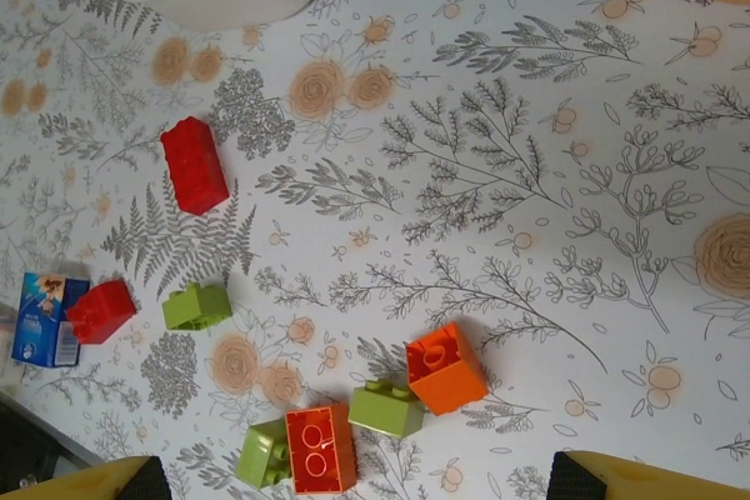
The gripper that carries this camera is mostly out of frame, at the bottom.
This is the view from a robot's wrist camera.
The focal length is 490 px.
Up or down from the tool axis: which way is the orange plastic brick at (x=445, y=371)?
Down.
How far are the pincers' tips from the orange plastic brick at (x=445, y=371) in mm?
Around 155mm.
